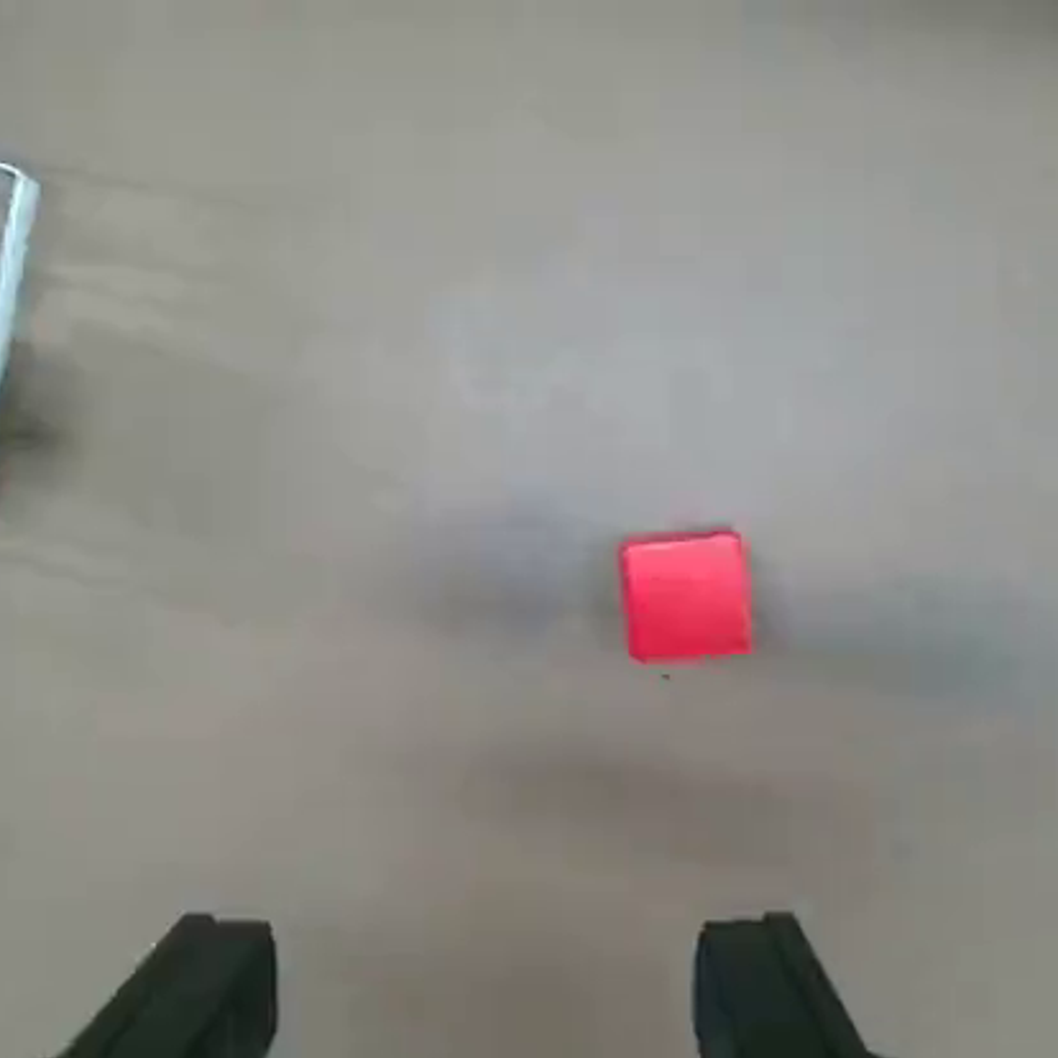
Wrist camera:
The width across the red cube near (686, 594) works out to 5.1 cm.
